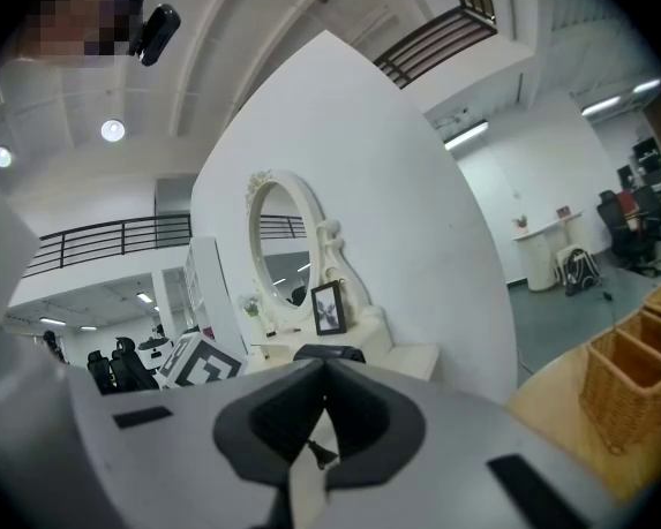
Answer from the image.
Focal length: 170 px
**In this image, which is closer: point (355, 195) or point (172, 252)? Answer in a sentence.**
Point (355, 195) sits closer.

**what depth is point (473, 311) at
I need it in centimetres. Answer in a sentence.**
It's about 31.7 cm away.

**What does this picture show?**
A wide-angle view past a gripper shows a white vanity with an oval mirror and a framed picture against a white partition in a large indoor space.

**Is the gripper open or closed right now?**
It looks partly open.

**What's the 3D distance the spot at (327, 353) to point (451, 329) in centimetres? Answer in a sentence.**
That's roughly 30.6 cm.

**Please report the distance between the lens and the spot at (327, 353). I need it in centimetres. Tell me briefly.**
Maybe 26.7 cm.

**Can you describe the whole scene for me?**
The camera looks over a grey and black gripper towards a cream-white vanity with an ornate oval mirror, a framed picture and a small plant, set against a tall white partition. A wicker basket sits on a wooden surface at the right, with office chairs and a white desk further back. The room is bright and high-ceilinged, with dark railings along an upper level.

